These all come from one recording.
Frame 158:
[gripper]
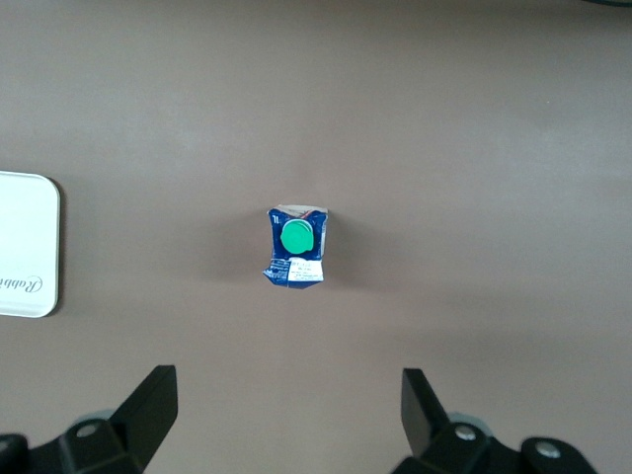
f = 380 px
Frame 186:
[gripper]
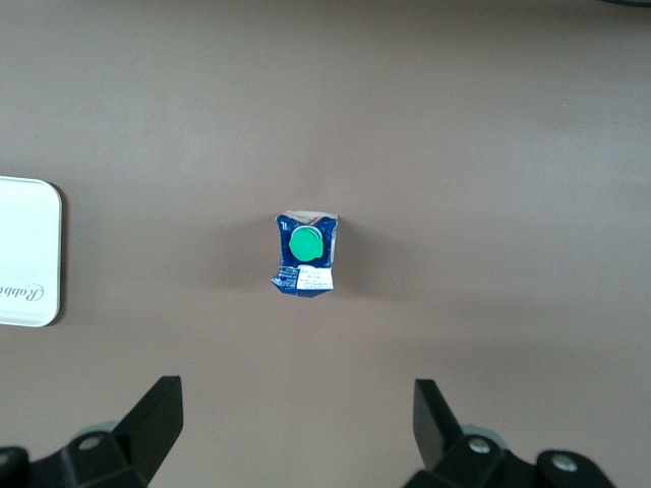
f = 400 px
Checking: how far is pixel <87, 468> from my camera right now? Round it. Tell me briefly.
The depth is 0.10 meters.
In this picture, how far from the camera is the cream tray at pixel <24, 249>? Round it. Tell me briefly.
The camera is 0.58 meters from the cream tray at pixel <24, 249>.
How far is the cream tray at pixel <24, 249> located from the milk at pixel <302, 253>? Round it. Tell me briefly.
roughly 0.47 meters
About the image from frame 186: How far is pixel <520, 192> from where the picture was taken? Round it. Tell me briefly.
0.57 meters, roughly.
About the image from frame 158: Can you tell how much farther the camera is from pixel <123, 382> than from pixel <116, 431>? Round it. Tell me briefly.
Roughly 0.50 meters.
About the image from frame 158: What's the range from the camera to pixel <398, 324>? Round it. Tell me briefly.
Somewhere near 0.59 meters.
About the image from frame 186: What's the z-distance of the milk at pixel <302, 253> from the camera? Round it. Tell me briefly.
Around 0.38 meters.
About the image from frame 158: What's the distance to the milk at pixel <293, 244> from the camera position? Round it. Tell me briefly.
Its depth is about 0.38 meters.
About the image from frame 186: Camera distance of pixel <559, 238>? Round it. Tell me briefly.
The camera is 0.57 meters from pixel <559, 238>.
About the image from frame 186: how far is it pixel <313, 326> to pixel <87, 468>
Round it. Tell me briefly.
Estimated: 0.50 meters.
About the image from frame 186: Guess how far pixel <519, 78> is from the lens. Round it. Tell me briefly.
Depth: 0.55 meters.
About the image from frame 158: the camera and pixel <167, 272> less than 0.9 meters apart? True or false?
true
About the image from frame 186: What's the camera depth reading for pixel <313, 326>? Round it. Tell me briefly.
About 0.59 meters from the camera.
